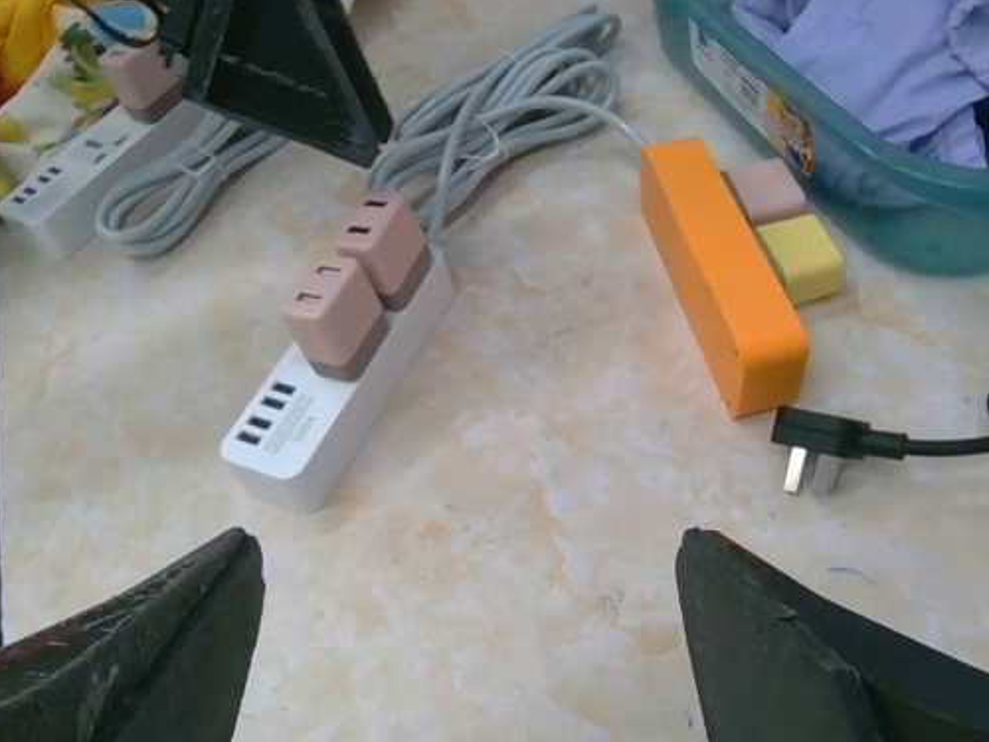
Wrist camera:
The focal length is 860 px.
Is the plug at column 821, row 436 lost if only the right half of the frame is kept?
no

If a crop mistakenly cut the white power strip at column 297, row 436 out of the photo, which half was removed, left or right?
left

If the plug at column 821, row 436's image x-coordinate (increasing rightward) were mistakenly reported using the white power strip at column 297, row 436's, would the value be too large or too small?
too small

